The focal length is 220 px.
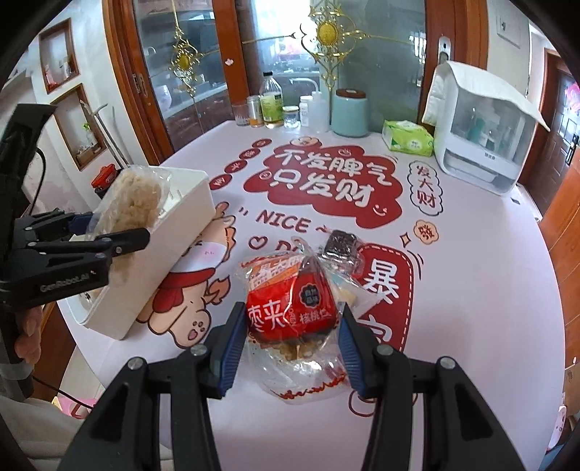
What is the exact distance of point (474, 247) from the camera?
29.9 cm

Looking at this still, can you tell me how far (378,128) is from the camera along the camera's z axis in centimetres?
60.6

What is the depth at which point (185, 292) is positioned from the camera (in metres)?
0.296

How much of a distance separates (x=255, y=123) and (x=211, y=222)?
474 mm

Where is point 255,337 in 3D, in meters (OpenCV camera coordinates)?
(-0.019, 0.045, 0.107)

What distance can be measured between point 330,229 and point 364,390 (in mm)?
299

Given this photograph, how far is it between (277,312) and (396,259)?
0.259 m

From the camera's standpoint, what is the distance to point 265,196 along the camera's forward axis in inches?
16.35

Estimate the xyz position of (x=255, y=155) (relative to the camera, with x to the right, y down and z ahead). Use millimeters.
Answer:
(-91, -240, 528)

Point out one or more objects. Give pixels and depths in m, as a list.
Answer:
- printed tablecloth [326,181]: 0.430 m
- bin [170,261]: 0.314 m
- red wrapped snack [290,308]: 0.100 m
- dark brownie packet [343,246]: 0.305 m

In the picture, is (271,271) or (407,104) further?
(407,104)

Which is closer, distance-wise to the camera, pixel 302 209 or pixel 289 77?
pixel 302 209

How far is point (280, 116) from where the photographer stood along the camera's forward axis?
0.626 m

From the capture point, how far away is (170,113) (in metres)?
0.889

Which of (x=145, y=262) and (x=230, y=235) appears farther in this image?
(x=230, y=235)

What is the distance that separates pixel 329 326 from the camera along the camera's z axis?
0.347ft

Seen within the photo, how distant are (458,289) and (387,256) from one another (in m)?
0.126

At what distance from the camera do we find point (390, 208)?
14.54 inches
